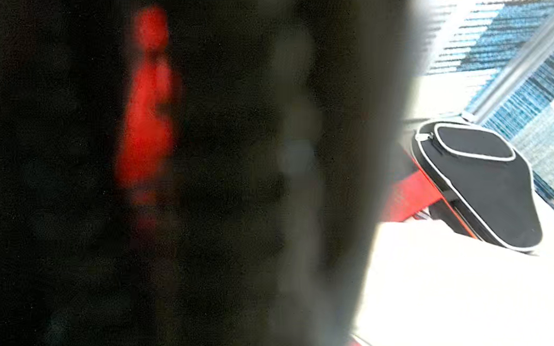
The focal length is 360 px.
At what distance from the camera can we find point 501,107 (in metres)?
0.96

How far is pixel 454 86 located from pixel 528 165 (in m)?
0.19

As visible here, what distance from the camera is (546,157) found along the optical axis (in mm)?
905

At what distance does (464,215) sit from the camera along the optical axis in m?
0.73

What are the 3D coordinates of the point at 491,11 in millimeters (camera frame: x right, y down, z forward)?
(353, -262, 757)

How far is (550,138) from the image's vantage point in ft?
2.93

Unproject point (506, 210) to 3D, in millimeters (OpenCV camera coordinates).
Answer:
(373, 61, 752)

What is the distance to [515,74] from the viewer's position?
0.91m

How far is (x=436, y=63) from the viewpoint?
802 mm

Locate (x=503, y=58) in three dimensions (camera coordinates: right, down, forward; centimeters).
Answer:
(42.9, -21.5, 88.0)

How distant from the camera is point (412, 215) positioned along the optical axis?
2.250ft

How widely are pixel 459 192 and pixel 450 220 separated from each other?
0.07 meters

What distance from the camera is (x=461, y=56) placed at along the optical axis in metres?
0.81

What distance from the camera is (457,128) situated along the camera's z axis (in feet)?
2.80
